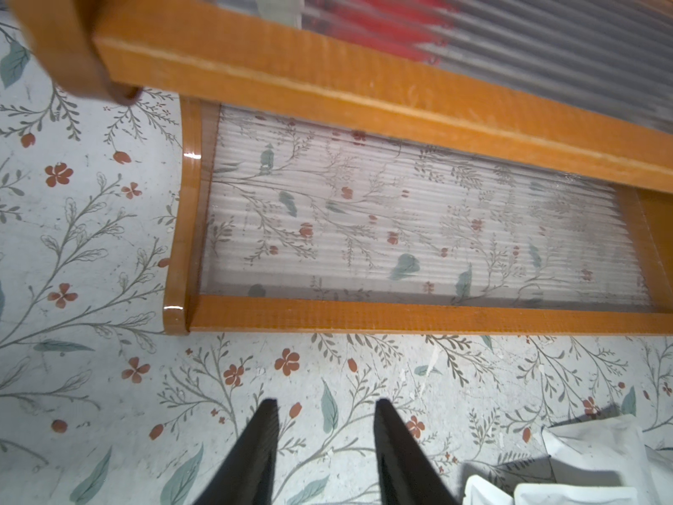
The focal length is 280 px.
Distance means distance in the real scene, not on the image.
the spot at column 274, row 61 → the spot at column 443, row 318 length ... 0.20 m.
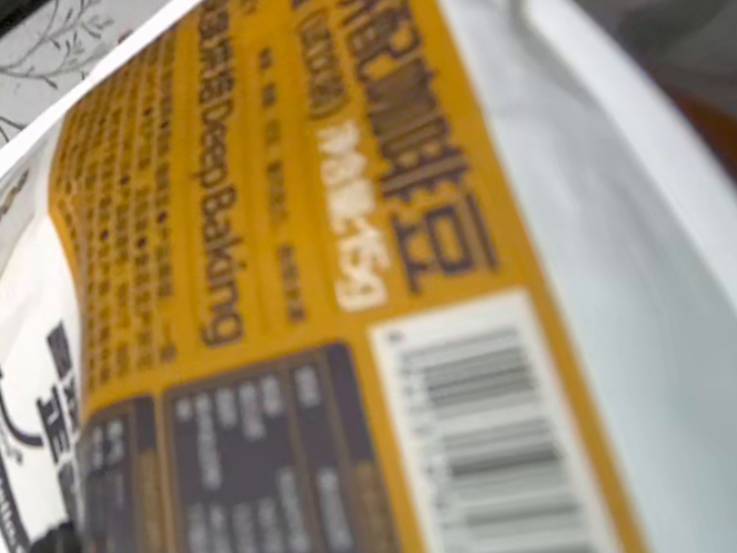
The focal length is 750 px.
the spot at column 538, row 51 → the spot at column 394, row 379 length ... 0.04 m.
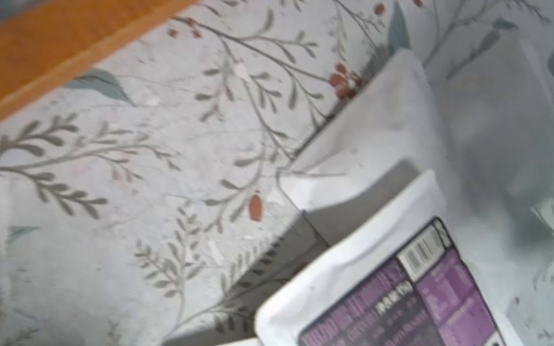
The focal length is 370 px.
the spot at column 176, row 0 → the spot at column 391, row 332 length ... 0.14 m.
